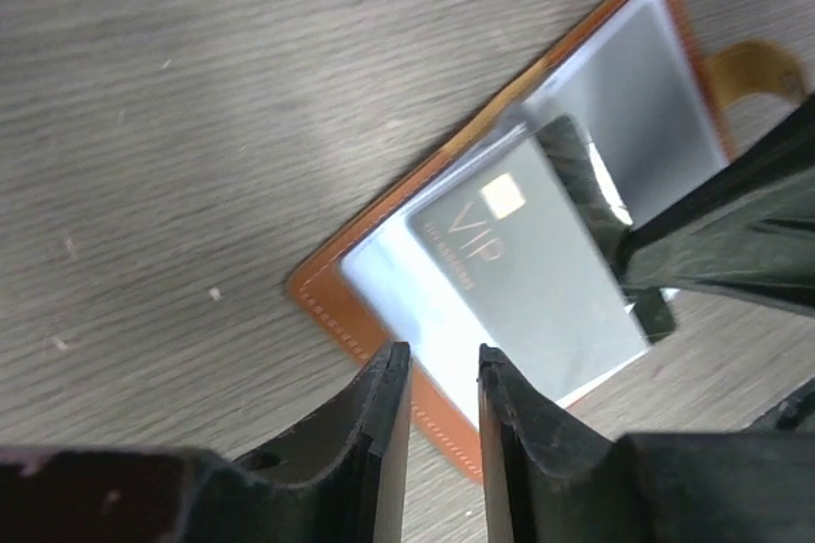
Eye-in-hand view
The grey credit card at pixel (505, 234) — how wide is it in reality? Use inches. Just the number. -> 1.6
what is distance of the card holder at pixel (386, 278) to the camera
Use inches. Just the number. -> 6.2
